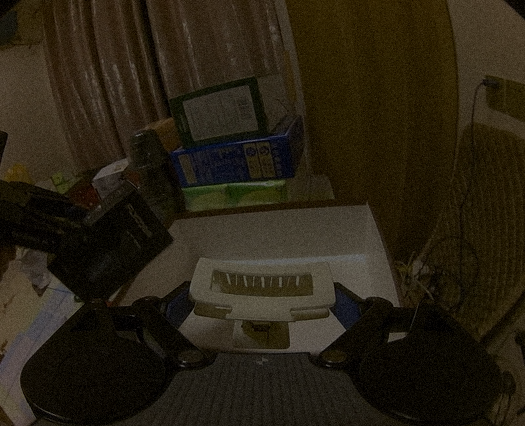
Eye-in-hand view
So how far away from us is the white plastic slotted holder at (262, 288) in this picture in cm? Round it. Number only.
13
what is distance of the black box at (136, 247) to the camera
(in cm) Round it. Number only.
23
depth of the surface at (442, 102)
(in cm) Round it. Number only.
51
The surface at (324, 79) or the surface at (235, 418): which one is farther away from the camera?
surface at (324, 79)
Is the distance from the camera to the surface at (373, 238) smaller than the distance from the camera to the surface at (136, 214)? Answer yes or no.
No.
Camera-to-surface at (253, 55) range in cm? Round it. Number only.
115
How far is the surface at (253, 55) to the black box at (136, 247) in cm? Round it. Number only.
136
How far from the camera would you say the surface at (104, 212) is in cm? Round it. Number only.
20
